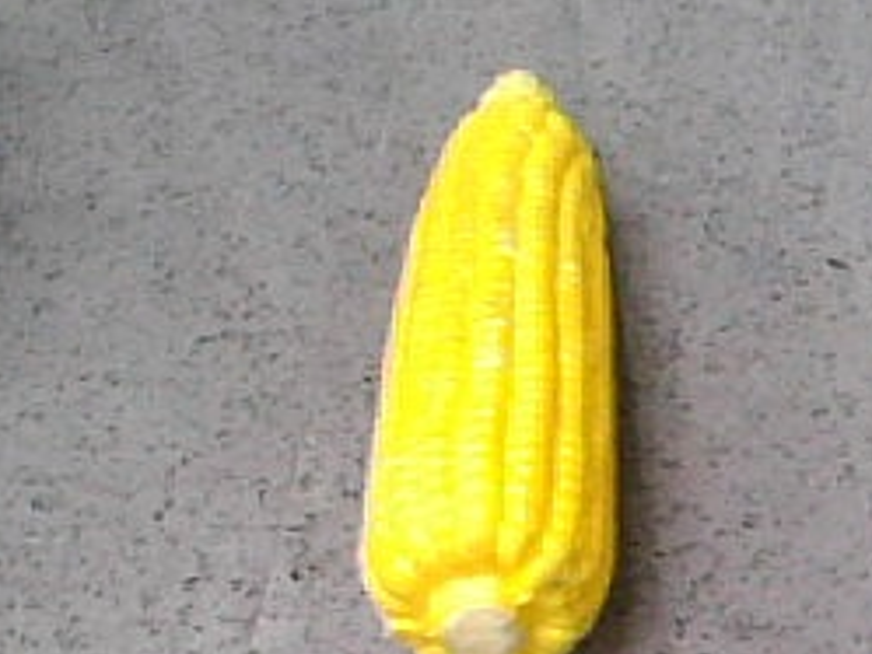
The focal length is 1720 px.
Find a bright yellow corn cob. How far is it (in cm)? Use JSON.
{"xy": [492, 515], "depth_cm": 31.5}
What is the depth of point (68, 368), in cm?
41.8
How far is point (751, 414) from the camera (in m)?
0.395
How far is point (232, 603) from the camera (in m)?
0.366
